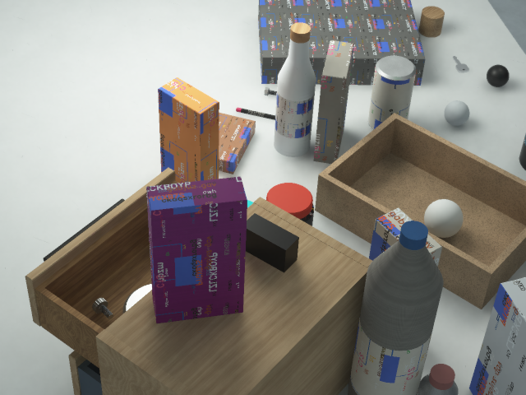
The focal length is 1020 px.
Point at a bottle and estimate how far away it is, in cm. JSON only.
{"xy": [396, 317], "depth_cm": 116.0}
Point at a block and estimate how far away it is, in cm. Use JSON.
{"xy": [271, 243], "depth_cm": 118.2}
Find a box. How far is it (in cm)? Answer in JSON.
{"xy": [188, 132], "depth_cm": 151.2}
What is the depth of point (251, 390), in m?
1.077
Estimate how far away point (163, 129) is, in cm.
155.4
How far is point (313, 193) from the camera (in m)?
1.615
